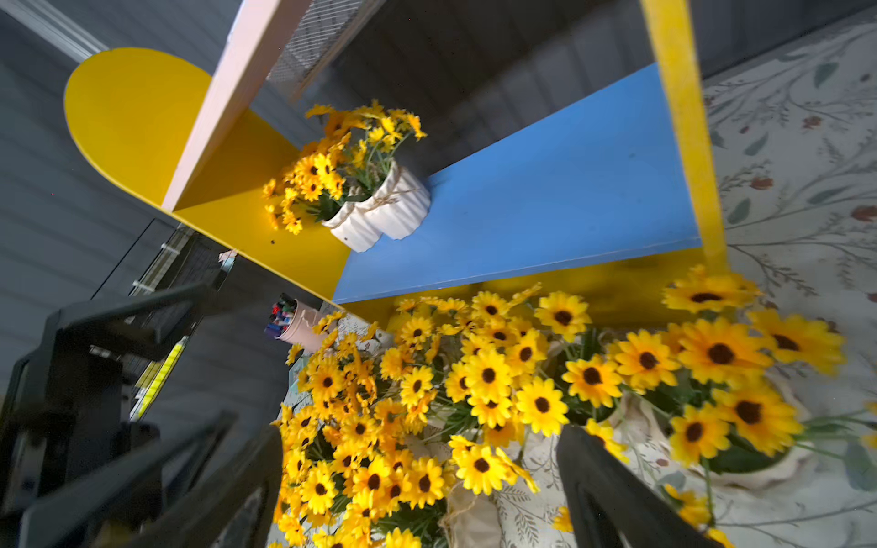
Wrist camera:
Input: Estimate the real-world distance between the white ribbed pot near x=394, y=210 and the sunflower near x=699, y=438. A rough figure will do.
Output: 37 centimetres
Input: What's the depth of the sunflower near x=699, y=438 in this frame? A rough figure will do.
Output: 18 centimetres
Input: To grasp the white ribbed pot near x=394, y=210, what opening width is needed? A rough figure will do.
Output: 8 centimetres
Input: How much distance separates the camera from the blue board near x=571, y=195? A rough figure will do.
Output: 30 centimetres
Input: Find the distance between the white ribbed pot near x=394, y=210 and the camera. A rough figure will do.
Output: 44 centimetres
